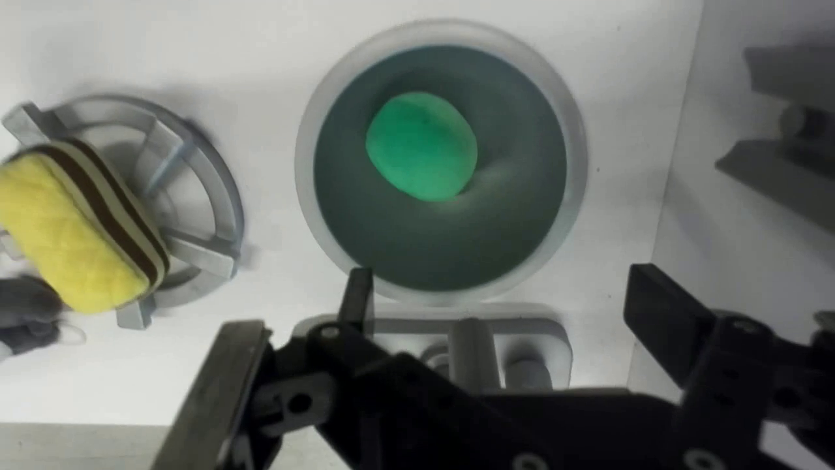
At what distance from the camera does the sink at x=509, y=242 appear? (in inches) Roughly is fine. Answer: 11 in
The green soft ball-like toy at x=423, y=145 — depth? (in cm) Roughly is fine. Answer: 27 cm
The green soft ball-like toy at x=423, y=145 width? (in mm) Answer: 66 mm
